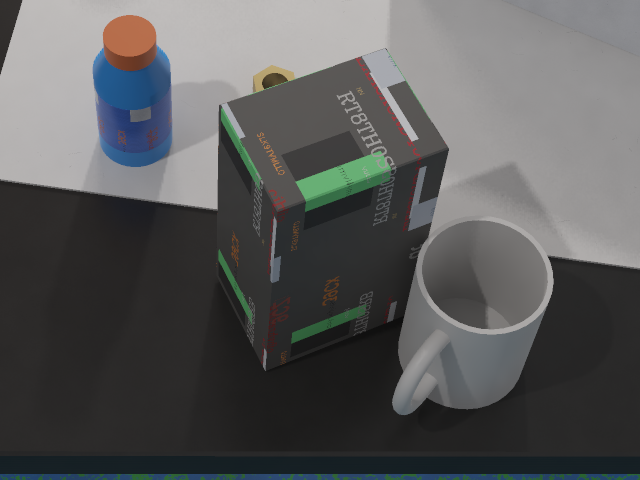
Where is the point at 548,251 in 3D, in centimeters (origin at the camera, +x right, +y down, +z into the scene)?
(13.7, 0.7, 91.8)

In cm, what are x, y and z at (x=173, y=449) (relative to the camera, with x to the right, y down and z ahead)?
(-8.0, 11.5, 83.6)

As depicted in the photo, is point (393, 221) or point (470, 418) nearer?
point (393, 221)

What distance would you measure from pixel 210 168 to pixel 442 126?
14.9cm

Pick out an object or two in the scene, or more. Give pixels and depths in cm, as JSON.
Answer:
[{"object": "box", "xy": [324, 204], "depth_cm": 73.7}]

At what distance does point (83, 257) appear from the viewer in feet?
2.942

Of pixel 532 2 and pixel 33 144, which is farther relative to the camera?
pixel 532 2

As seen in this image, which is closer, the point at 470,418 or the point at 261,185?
the point at 261,185

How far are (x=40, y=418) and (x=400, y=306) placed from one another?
0.211m

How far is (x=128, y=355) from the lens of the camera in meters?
0.865

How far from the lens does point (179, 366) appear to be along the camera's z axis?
863 mm

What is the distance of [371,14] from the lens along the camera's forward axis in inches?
39.63

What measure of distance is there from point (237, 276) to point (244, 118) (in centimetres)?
12.5

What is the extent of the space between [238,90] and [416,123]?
23.8cm

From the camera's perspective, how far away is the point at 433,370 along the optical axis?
835 millimetres

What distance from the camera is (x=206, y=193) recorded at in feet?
3.031

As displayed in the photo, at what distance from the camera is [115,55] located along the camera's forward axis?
85.4 centimetres

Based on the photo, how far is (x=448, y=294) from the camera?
88.9 centimetres
